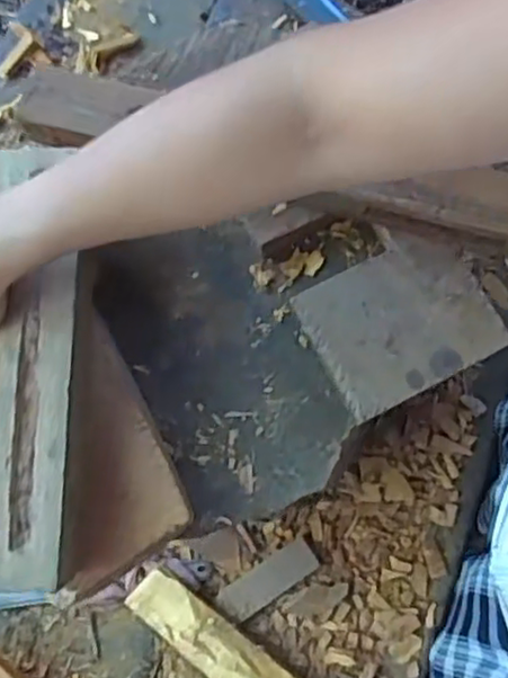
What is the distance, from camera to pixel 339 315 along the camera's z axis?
536 mm

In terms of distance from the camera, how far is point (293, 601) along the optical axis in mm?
693

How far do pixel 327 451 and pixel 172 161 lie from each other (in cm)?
27.6

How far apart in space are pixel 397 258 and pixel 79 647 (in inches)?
18.50

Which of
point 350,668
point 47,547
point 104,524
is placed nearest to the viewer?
point 47,547

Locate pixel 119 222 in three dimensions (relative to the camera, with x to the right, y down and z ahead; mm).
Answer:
(-69, -61, 387)

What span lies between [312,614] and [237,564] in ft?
0.27

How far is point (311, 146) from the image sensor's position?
326 mm

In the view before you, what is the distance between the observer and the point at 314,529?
715 mm

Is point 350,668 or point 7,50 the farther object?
point 7,50

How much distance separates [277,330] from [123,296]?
0.12m

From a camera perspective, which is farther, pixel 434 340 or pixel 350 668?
pixel 350 668

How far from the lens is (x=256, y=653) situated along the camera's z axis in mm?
674

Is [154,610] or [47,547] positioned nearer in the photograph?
[47,547]

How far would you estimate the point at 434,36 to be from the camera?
0.867 feet

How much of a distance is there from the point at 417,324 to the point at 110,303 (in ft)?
0.76

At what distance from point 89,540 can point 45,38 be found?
2.098ft

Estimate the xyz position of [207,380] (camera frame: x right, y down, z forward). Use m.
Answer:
(-0.034, 0.030, 0.568)

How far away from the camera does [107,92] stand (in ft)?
1.73

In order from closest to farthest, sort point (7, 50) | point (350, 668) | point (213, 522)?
point (213, 522) < point (350, 668) < point (7, 50)

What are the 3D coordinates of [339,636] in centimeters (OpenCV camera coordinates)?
(7.9, 27.2, 69.2)

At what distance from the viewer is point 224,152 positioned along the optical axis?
34.4cm

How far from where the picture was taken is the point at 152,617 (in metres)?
0.70
